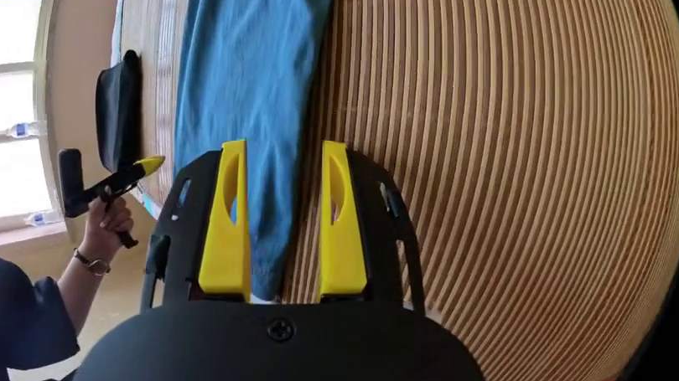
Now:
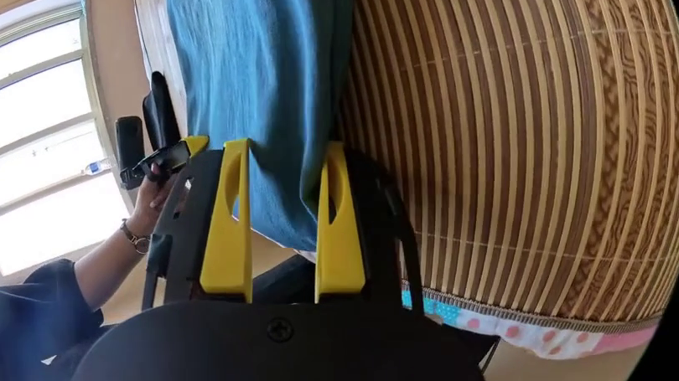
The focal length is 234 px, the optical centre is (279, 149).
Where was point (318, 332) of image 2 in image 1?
on the gripper
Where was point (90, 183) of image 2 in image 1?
[11, 146]
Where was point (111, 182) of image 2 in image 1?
[34, 152]
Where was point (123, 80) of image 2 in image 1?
[80, 37]
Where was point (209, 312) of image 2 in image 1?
on the gripper
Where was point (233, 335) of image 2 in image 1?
on the gripper
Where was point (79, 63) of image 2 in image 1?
out of view
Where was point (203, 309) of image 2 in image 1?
on the gripper
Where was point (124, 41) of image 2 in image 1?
out of view
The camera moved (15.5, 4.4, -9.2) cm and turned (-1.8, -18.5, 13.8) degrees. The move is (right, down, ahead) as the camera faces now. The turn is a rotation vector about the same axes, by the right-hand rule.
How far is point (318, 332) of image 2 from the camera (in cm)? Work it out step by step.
Match in image 1: it moves with the camera, so can't triangulate
Depth by eye ~ 4.3 cm
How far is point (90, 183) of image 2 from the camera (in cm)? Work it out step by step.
Match in image 1: (11, 146)
Lens distortion: too large to triangulate
Depth by eye ~ 119.5 cm
